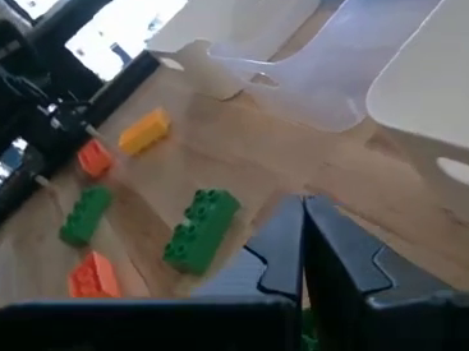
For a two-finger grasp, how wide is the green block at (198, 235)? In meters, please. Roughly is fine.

0.03

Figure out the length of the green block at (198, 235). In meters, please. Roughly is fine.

0.07

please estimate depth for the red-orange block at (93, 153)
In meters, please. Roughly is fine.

0.55

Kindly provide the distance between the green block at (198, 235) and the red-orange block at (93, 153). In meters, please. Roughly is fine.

0.31

